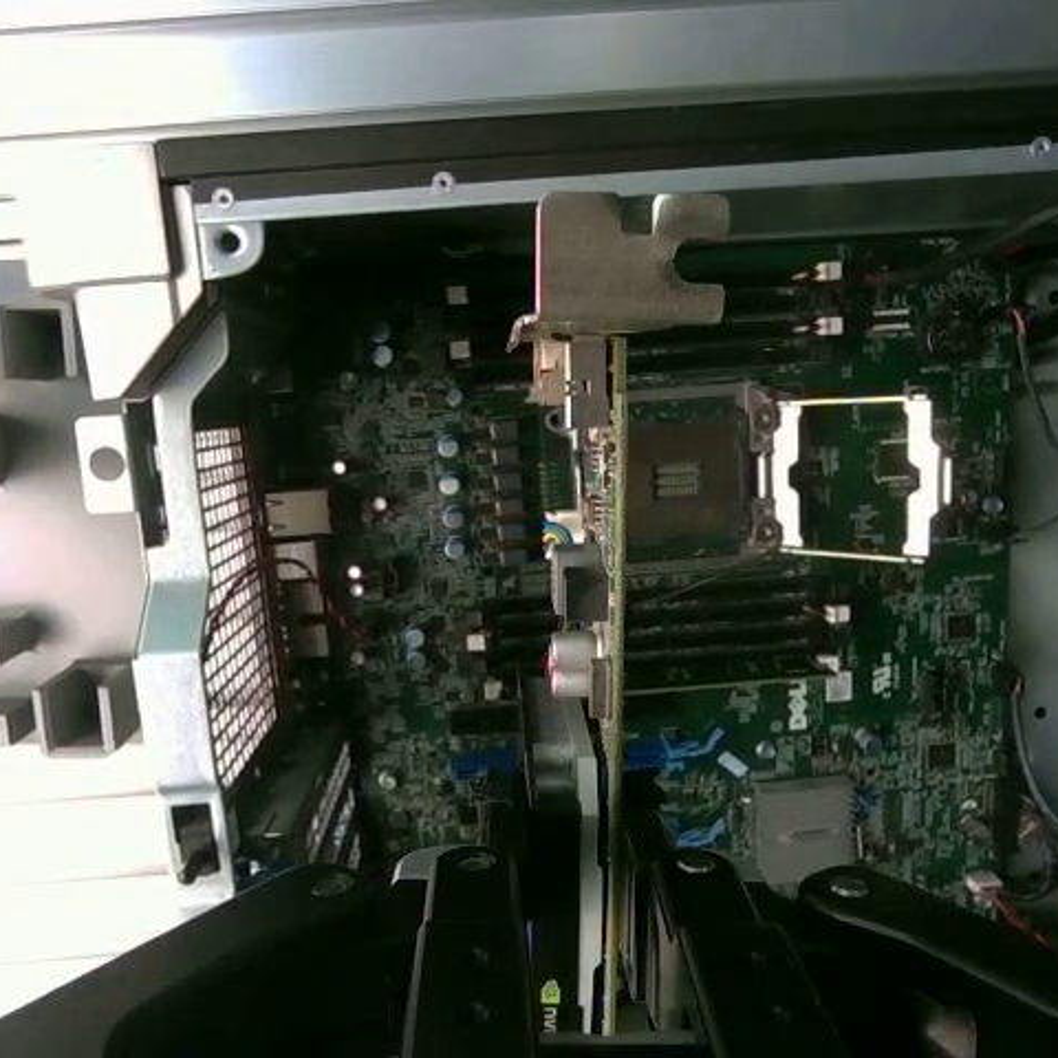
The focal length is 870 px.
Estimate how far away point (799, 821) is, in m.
0.38
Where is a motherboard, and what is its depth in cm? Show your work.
Position in the image: (810, 523)
Edges: (276, 556), (1006, 568)
Span in the image = √((1006 − 276)² + (568 − 556)²) = 730 px
True span ≈ 30.3 cm
Depth = focal length × true span / span in the image = 870 × 30.3 / 730 = 36.1 cm
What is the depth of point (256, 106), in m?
0.35
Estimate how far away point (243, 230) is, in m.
0.20
